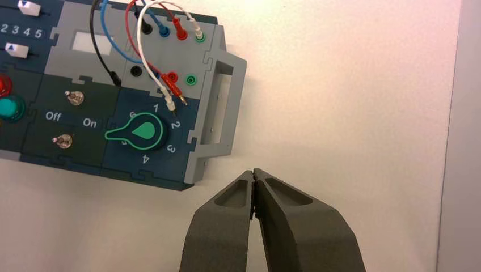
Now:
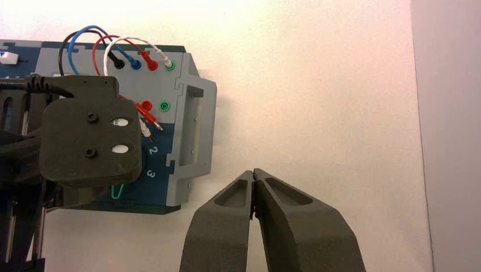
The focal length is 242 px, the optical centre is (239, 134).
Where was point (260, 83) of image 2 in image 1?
[288, 65]
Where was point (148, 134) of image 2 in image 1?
[172, 108]
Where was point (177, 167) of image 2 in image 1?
[198, 145]
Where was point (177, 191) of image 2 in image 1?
[195, 169]
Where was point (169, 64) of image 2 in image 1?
[200, 36]
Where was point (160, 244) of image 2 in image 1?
[171, 217]
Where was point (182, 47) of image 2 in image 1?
[215, 18]
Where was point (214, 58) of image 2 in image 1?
[242, 33]
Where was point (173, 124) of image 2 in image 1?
[198, 100]
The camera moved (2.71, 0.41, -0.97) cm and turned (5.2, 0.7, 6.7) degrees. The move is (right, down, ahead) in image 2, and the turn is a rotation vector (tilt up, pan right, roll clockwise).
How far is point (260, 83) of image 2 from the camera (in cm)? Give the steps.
Match in image 1: (288, 65)
Lens distortion: small
Corrected for the turn = (288, 65) rotated by (-5.2, -0.7, -6.7) degrees = (277, 83)
Parallax in x = 277 - 260 = 17 px
Pixels from centre = 277 - 239 = 38 px
Depth = (focal length × move right - pixels from centre × move ahead) / parallax = (242 × 2.71 - 38 × (-0.97)) / 17 = (655.82 - (-36.86)) / 17 = 692.68 / 17 = 40.7 cm
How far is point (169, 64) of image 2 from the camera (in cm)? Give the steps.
Match in image 1: (200, 36)
Lens distortion: small
Corrected for the turn = (200, 36) rotated by (-5.2, -0.7, -6.7) degrees = (189, 66)
Parallax in x = 189 - 169 = 20 px
Pixels from centre = 189 - 239 = -50 px
Depth = (focal length × move right - pixels from centre × move ahead) / parallax = (242 × 2.71 - (-50) × (-0.97)) / 20 = (655.82 - 48.5) / 20 = 607.32 / 20 = 30.4 cm
